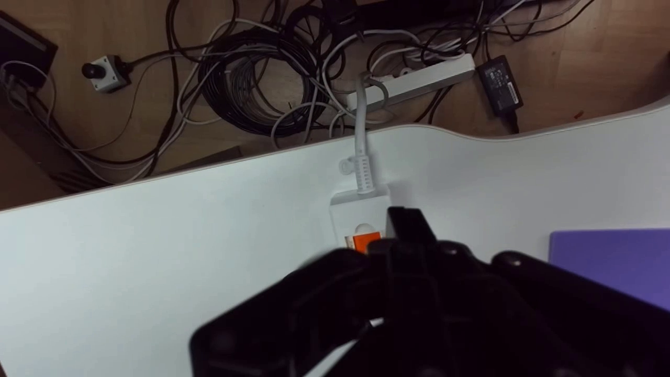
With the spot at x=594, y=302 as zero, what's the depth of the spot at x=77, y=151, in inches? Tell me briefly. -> Around 39.8 in deeper.
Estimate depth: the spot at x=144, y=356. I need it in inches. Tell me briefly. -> It's about 15.5 in away.
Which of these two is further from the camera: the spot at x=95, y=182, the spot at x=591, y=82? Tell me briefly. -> The spot at x=95, y=182 is farther.
